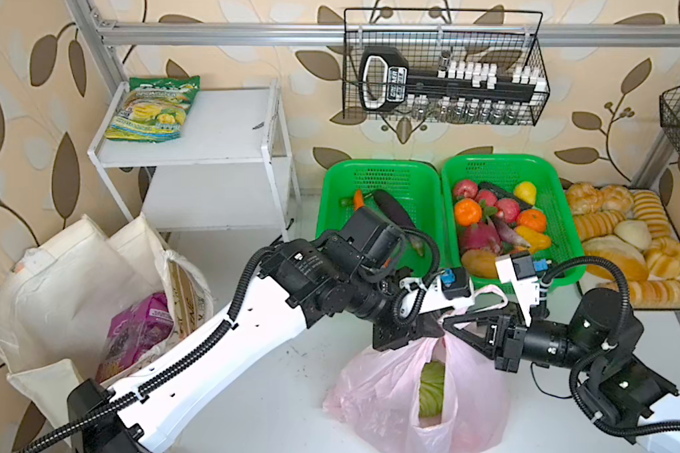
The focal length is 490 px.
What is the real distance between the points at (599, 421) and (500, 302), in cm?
17.9
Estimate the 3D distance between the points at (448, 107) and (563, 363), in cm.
48.8
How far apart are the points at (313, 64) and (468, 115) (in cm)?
33.2
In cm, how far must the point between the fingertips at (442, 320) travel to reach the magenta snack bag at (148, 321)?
50.7
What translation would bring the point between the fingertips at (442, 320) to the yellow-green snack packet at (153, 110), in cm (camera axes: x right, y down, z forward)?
-47.4, -33.5, 18.9
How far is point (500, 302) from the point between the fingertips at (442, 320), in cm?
8.1
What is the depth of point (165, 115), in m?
0.853
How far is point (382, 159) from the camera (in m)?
1.182
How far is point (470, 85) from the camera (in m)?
0.836
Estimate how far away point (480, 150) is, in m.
1.173
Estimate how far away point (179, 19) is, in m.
0.933
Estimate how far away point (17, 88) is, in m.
0.770
